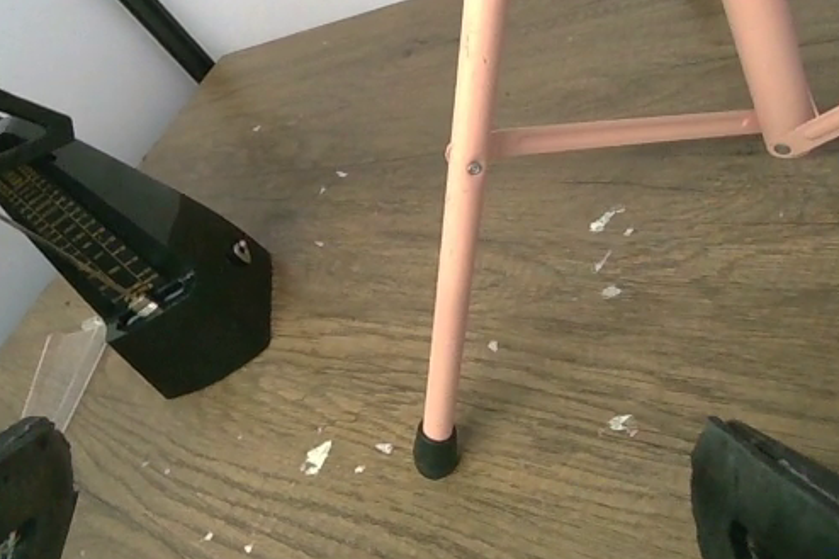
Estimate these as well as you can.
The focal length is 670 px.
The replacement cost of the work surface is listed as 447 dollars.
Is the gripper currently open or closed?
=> It is open.
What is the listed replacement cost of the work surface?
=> The listed replacement cost is 447 dollars.
Which way is the black pyramid metronome at pixel x=172, y=289 from the fingertips, left or right, and how far? I need it in centimetres.
=> left 13.4
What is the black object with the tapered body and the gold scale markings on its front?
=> It is a mechanical metronome.
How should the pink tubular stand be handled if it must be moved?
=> Grip one leg firmly and lift gently.
